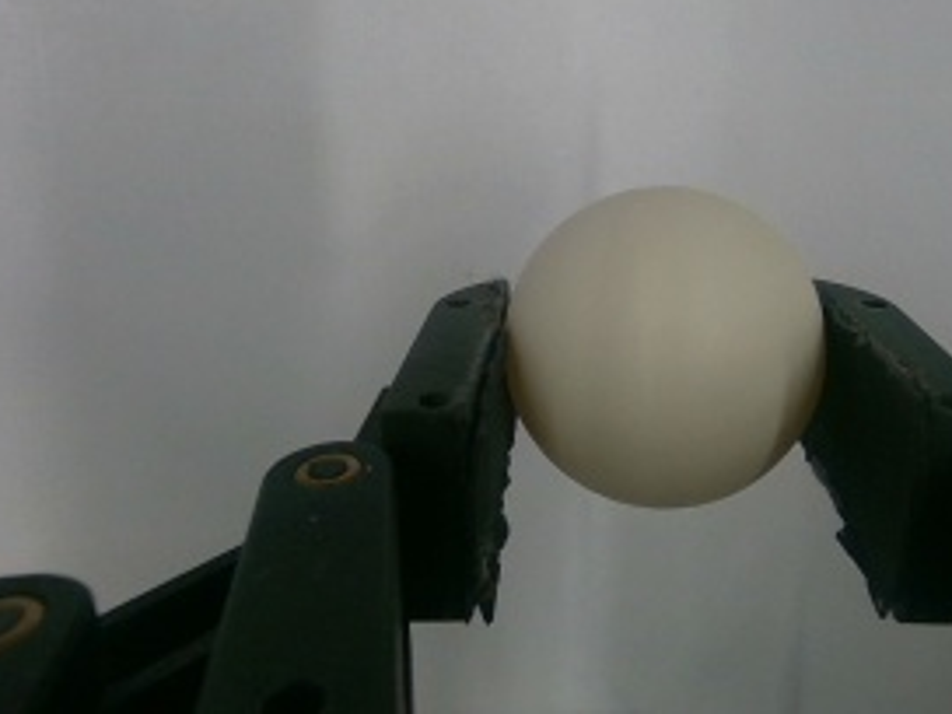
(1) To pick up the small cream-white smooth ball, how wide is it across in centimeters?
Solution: approximately 3.3 cm
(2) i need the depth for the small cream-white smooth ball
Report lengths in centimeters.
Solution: approximately 7.4 cm
